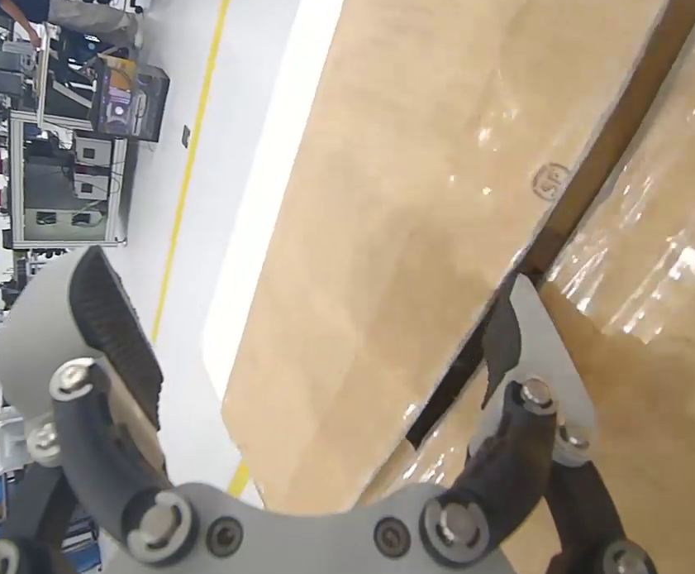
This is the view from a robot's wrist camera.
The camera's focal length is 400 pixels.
(1) what is distance of pixel (429, 175) to the camera
A rough figure will do.
Solution: ~6 inches
(2) What's the camera depth reading for pixel (235, 560)? A rough figure will do.
Solution: ~2 inches
(3) distance from camera to pixel (202, 475)? A rough figure will do.
Solution: ~96 inches
(4) Tell me the distance from the camera to pixel (215, 346). A rough figure will do.
Solution: ~26 inches
(5) Is pixel (17, 567) less than 1 inch out from the lens? Return a boolean.
Solution: false
(6) From the camera's point of view, is pixel (120, 133) or pixel (407, 504) farther away?
Solution: pixel (120, 133)
